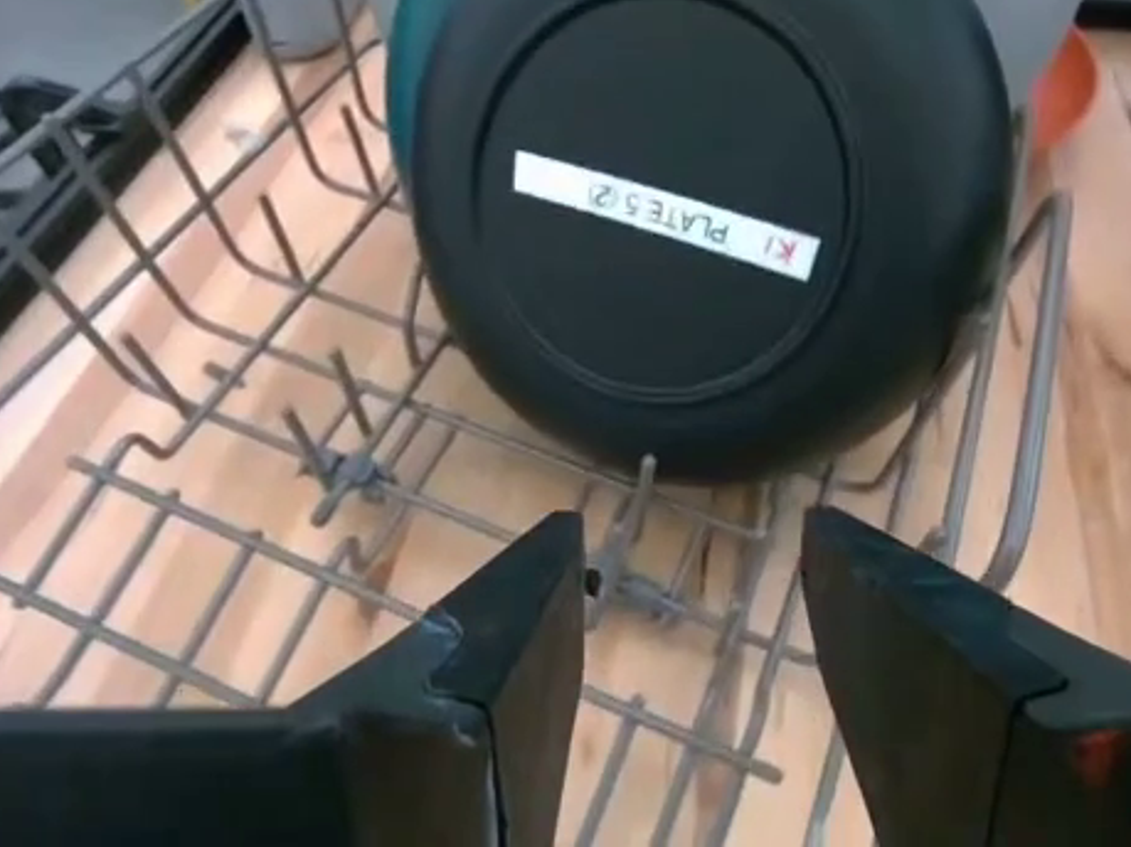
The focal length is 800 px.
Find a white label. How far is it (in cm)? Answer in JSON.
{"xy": [572, 185], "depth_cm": 24.4}
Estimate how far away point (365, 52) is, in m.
0.502
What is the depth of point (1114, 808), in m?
0.049
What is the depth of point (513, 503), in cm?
31.9
